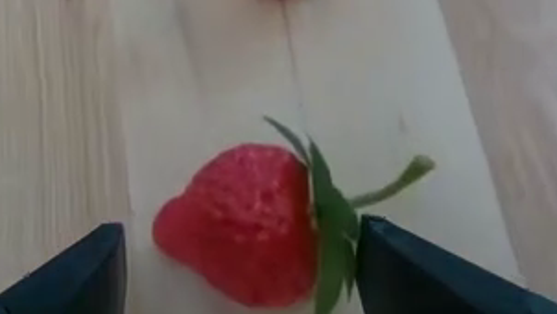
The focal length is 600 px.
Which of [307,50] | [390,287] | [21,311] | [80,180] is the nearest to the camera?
[21,311]

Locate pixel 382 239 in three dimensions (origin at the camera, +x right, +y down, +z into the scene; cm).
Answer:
(1.6, 1.3, 9.9)

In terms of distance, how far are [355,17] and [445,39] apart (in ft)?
0.080

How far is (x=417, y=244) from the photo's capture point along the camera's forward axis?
9.8cm

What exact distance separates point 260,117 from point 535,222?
0.229 feet

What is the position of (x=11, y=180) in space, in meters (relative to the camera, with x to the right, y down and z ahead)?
(-0.060, 0.005, 0.127)

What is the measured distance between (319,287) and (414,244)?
0.075 ft

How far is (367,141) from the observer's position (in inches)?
5.89

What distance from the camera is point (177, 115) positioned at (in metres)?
0.141

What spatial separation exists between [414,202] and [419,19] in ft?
0.165

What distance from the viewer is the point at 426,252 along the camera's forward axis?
0.094 m

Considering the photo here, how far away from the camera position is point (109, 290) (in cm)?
8.7

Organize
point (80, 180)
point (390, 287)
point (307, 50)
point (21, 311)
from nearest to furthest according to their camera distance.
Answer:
point (21, 311), point (390, 287), point (80, 180), point (307, 50)

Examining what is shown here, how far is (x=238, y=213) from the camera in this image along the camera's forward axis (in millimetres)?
109

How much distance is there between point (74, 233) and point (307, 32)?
0.077 meters

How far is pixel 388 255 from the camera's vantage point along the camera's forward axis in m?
0.096

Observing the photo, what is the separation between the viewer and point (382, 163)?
14.9cm

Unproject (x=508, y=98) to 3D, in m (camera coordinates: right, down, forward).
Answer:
(0.057, -0.015, 0.162)

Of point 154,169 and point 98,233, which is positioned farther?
point 154,169

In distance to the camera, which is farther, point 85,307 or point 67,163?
point 67,163

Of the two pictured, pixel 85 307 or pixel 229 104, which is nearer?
pixel 85 307

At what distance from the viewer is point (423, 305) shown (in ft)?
0.279
